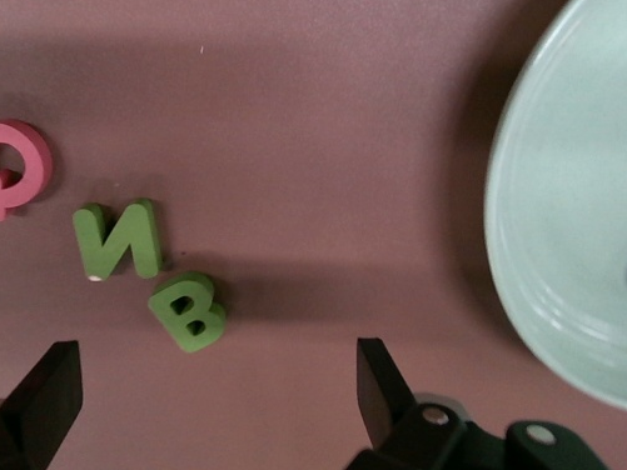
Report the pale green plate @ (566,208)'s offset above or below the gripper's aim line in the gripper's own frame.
4 cm up

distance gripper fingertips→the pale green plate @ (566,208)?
14 cm

